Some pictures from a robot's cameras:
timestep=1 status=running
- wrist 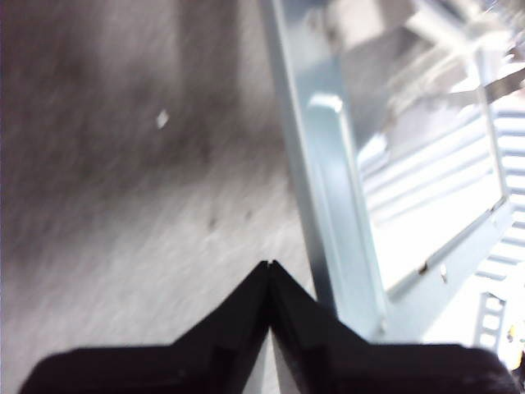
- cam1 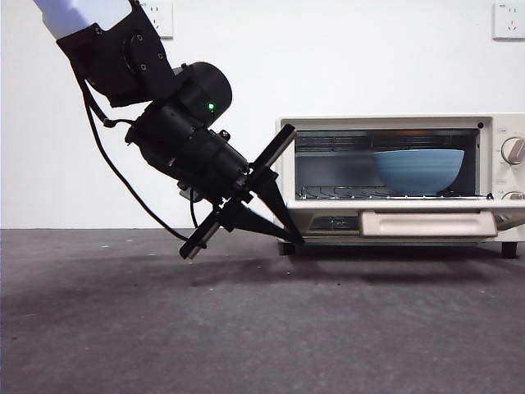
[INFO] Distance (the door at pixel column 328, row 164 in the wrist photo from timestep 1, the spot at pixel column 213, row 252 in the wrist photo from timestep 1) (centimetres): 7.1
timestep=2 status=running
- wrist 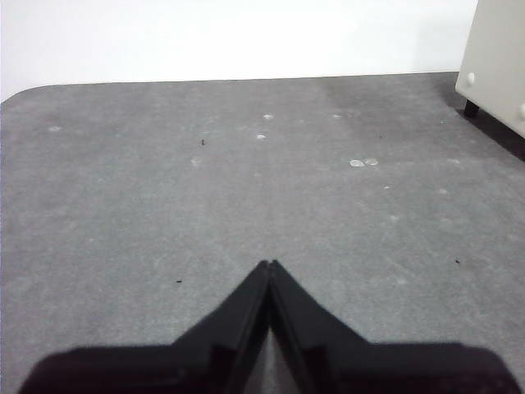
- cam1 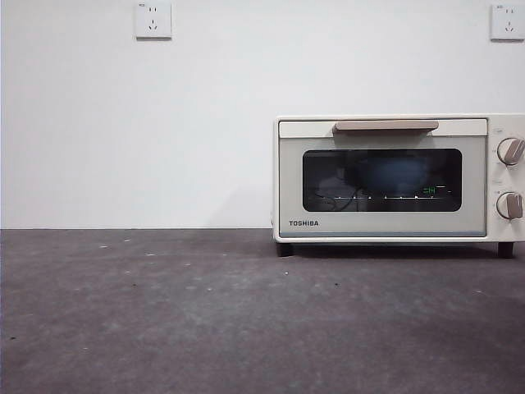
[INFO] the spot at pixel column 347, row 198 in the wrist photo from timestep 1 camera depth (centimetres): 16.3
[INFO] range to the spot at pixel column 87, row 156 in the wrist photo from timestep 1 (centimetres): 12.7
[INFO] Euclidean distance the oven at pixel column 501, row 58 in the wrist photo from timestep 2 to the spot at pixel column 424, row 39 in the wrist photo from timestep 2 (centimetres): 29.3
